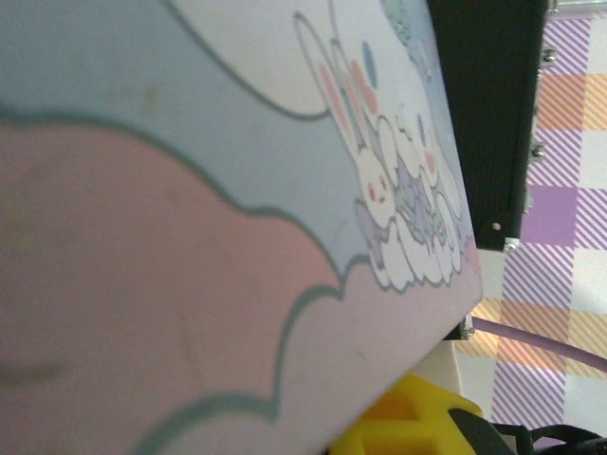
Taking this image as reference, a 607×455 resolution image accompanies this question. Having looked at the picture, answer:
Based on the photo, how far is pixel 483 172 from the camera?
1.178 feet

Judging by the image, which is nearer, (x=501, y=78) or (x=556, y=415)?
(x=501, y=78)

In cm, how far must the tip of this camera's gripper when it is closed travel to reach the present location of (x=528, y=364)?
56.2

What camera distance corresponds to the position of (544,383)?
1.684ft

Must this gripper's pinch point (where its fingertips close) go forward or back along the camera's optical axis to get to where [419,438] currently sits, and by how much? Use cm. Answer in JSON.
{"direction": "back", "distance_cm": 3.5}

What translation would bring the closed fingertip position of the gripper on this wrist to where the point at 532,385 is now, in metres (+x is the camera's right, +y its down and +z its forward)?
(0.329, 0.185, 0.425)

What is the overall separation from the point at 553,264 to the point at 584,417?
0.673 feet

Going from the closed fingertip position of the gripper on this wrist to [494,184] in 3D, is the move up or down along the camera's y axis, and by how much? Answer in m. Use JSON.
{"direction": "up", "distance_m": 0.078}

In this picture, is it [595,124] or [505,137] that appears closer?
[505,137]

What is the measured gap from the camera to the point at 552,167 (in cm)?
55.2

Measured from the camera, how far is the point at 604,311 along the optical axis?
19.96 inches

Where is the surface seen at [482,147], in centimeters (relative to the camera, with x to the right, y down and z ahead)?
(17.9, -7.9, 36.0)

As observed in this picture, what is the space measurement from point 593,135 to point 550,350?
0.32 m

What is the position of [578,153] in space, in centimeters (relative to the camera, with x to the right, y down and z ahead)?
(41.4, -11.2, 54.5)

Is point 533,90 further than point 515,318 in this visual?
No

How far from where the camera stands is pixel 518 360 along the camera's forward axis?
527mm

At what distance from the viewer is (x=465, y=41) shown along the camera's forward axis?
365mm

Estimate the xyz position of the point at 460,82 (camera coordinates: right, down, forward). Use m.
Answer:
(0.161, -0.144, 0.366)

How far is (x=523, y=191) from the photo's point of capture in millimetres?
352

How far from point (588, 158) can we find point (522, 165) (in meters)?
0.29

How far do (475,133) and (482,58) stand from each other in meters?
0.07

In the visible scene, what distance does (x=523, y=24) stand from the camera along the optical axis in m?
0.35

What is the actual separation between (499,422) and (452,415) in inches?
22.85

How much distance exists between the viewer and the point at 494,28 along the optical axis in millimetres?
357

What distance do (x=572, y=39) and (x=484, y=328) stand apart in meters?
0.47
